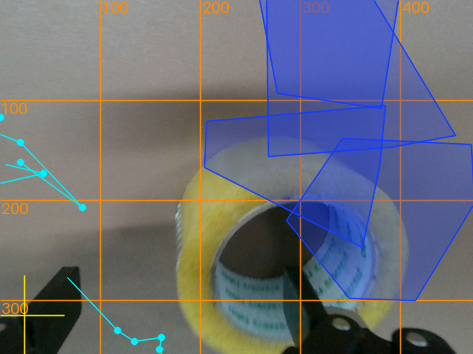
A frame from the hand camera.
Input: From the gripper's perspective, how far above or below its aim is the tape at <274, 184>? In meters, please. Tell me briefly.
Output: Should be 0.049 m up.
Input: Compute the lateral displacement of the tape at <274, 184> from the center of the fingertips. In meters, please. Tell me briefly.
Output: Roughly 0.038 m right for the tape at <274, 184>.
